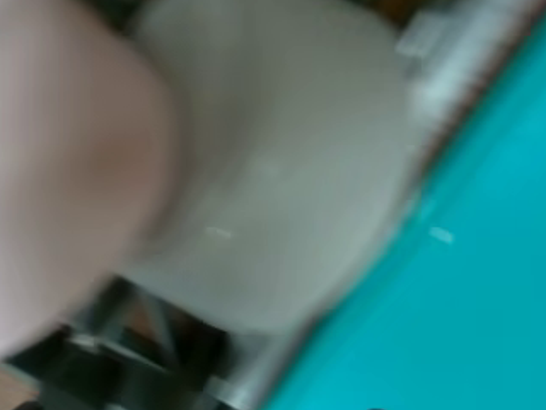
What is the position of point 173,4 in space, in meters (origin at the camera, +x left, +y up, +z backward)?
(0.030, 0.059, -0.164)

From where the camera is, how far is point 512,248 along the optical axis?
10.81 inches

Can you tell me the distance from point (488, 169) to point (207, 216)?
170mm

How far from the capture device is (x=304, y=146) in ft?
0.460

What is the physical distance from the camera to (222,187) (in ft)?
0.457

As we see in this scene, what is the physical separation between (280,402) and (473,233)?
13.0 cm

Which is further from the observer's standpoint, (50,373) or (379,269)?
(379,269)

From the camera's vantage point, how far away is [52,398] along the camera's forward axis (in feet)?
0.742

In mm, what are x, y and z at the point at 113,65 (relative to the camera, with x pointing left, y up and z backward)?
(39, 34, -133)

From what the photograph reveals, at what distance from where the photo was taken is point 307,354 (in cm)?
28.3

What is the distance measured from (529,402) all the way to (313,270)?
0.206 m

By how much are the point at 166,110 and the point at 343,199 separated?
0.168ft

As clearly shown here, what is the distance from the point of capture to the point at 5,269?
0.113 metres

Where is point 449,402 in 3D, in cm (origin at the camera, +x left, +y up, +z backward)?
(-9.1, -10.4, -29.7)

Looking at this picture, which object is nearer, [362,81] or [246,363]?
[362,81]

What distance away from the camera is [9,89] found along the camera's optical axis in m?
0.111

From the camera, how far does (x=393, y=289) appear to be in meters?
0.281

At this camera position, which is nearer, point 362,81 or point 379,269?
point 362,81

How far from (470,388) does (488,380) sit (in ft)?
0.033

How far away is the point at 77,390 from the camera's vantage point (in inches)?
9.38

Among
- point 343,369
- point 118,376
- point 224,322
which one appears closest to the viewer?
point 224,322

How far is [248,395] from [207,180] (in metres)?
0.085

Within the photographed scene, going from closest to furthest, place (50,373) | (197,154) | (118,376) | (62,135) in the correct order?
(62,135) < (197,154) < (50,373) < (118,376)
